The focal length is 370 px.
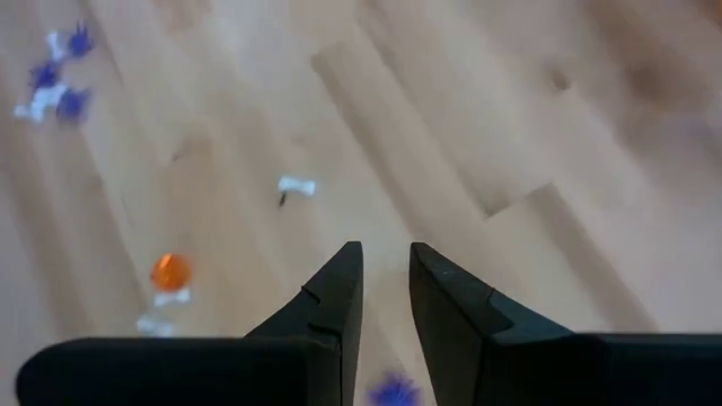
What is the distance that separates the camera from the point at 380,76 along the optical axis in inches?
9.63

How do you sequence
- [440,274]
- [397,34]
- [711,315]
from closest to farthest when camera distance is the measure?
[440,274]
[711,315]
[397,34]

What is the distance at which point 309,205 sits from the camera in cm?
23.8

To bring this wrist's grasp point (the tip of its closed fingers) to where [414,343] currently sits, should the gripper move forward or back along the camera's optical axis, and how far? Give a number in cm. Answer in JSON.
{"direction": "forward", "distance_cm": 10.5}

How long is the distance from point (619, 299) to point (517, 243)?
0.199ft

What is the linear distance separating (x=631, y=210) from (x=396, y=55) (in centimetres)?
16.9

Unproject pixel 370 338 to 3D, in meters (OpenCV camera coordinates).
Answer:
(0.007, 0.082, 0.219)

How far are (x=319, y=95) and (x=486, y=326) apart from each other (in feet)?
0.707

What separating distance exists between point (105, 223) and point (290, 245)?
14.1 centimetres

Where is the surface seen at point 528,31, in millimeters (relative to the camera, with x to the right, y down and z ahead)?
(109, -109, 233)

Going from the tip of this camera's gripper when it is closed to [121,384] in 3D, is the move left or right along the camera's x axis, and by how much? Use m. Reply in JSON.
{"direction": "left", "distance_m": 0.033}

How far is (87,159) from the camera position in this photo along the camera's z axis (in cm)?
27.4

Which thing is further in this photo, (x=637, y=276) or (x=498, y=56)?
(x=498, y=56)

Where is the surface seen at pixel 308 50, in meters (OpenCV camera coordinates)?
(-0.035, -0.106, 0.257)

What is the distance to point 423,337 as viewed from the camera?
3.63 inches

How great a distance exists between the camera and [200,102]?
265 millimetres

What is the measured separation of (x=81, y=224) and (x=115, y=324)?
0.078 meters

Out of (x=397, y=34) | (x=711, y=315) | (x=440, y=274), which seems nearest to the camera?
(x=440, y=274)

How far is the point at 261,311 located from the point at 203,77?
0.568ft

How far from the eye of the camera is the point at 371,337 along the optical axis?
0.717ft

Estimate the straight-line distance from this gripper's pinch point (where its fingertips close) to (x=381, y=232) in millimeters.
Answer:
119

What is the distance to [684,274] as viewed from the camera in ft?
0.645

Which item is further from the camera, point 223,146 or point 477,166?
point 223,146

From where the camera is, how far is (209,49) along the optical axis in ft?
0.891

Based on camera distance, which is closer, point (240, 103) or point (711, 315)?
point (711, 315)

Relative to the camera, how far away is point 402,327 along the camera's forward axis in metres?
0.217

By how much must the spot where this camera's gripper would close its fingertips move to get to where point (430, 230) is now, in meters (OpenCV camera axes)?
(0.033, -0.001, 0.114)
